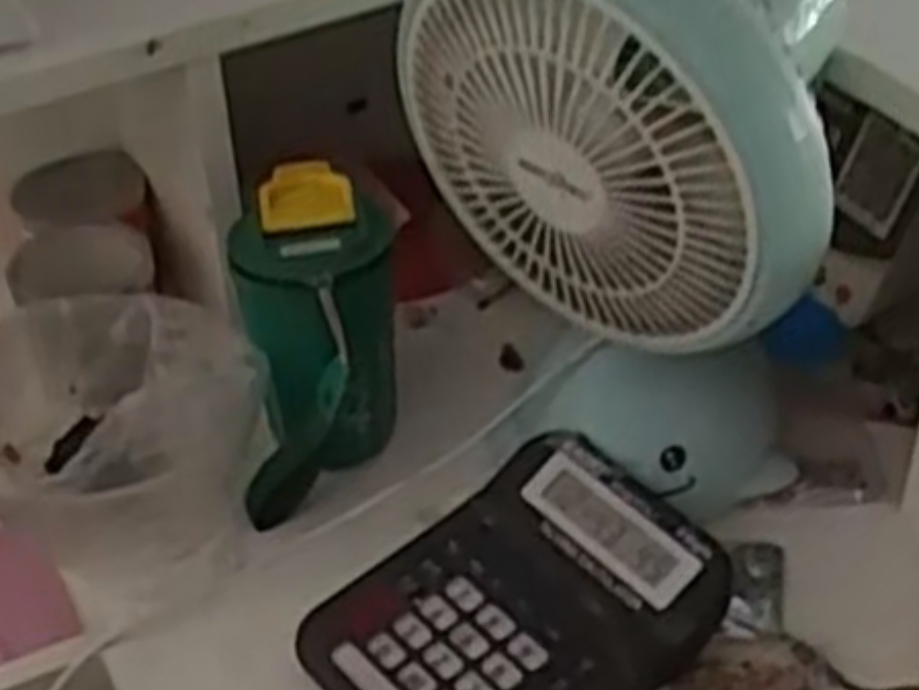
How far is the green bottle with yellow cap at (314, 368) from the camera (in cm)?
80.6
